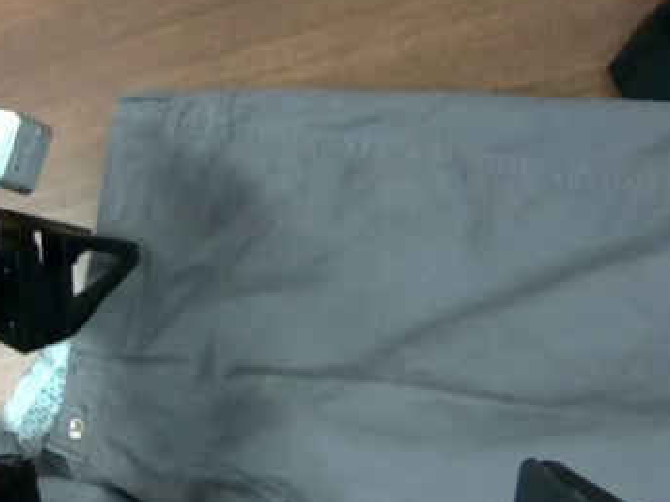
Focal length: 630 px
Q1. How far does the camera sit from the point at <645, 474> (inches)? Leave out the unit.
A1. 13.0

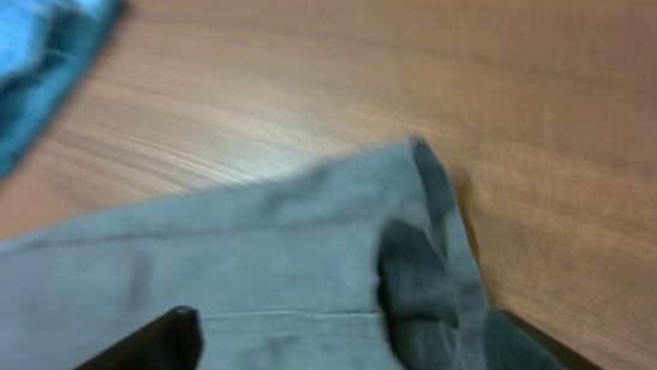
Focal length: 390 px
Q2. How far does the camera sit from the point at <58, 340> (inches)? Leave out the unit.
A2. 10.6

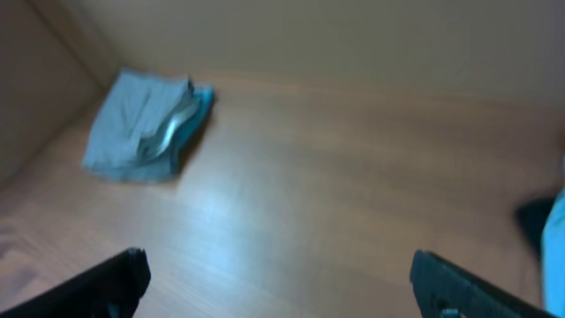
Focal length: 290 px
Q3. How far does the camera sit from the point at <166, 37> (inches)? Leave out the unit.
A3. 30.5

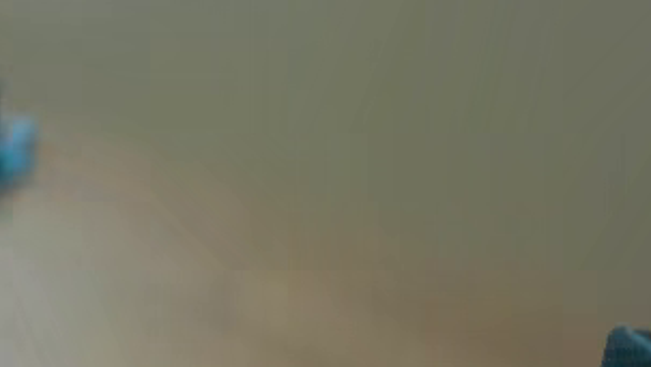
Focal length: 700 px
Q4. How far does the camera sit from the point at <48, 162> (inches)? Leave out the unit.
A4. 27.6

